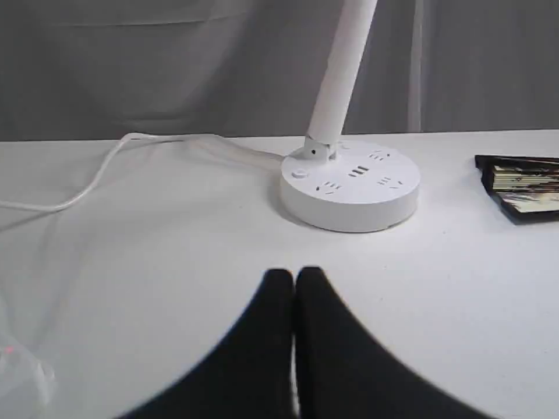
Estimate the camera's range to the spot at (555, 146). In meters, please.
0.646 meters.
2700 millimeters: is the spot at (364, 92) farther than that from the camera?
no
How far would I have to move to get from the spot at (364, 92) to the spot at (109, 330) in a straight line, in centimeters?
It comes to 105.2 centimeters.
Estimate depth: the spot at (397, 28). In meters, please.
Maybe 1.226 meters.
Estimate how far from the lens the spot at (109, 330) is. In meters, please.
Roughly 0.391 meters from the viewpoint.
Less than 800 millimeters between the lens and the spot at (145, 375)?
yes
